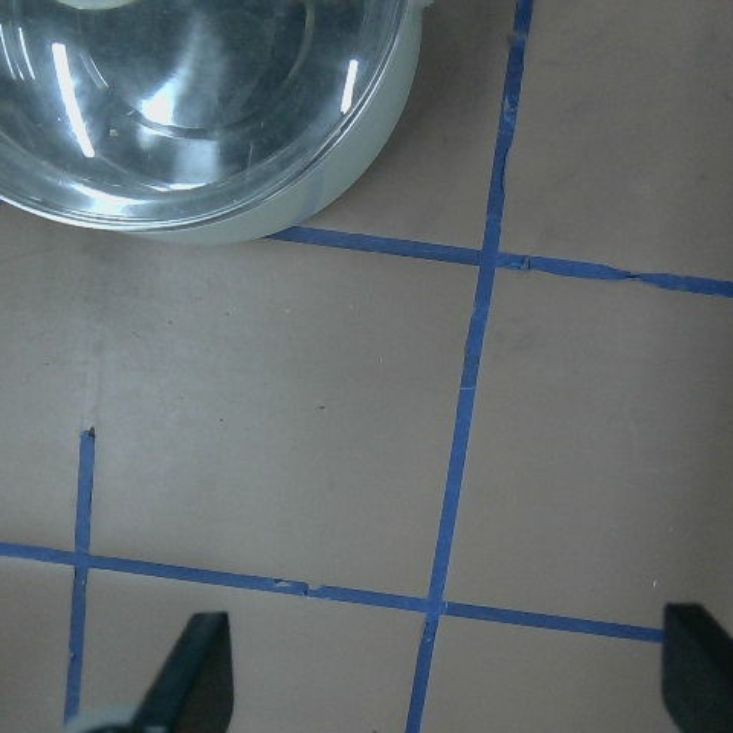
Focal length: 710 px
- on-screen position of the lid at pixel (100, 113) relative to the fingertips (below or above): above
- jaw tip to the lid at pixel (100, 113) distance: 342 millimeters
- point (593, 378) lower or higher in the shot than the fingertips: higher
